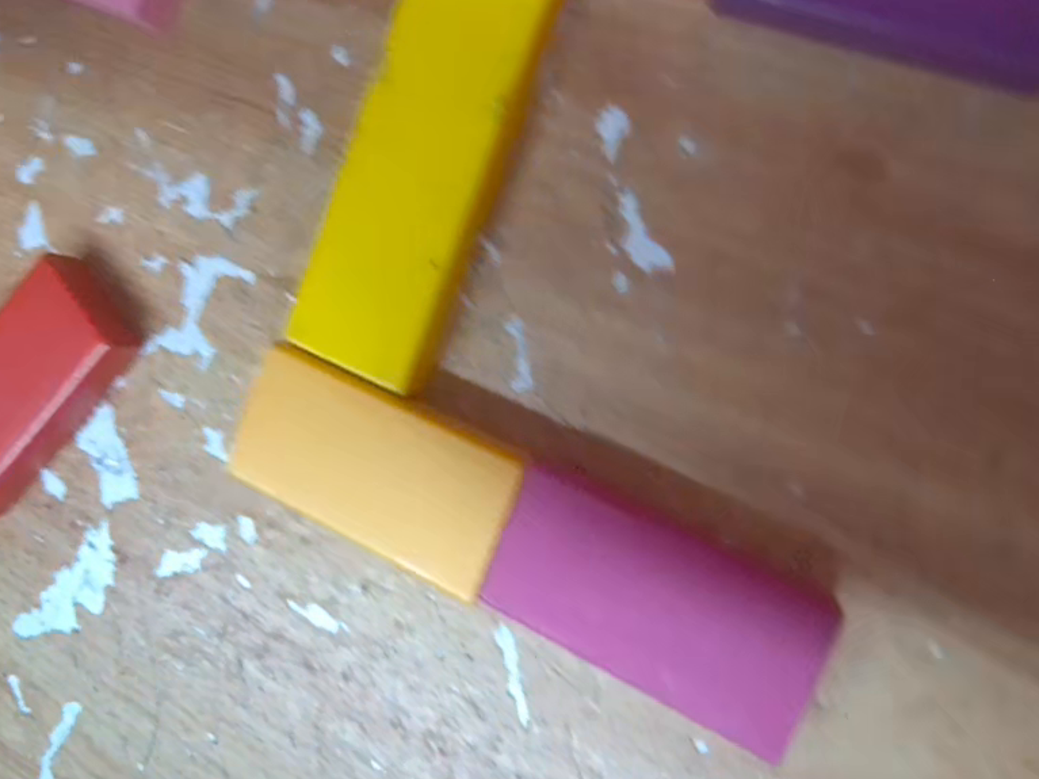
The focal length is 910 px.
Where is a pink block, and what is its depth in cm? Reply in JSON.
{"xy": [691, 621], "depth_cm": 16.6}
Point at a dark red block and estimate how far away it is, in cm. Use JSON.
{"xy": [14, 401], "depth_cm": 22.0}
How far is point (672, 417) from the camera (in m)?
0.182
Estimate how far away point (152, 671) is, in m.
0.223
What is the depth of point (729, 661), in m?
0.164
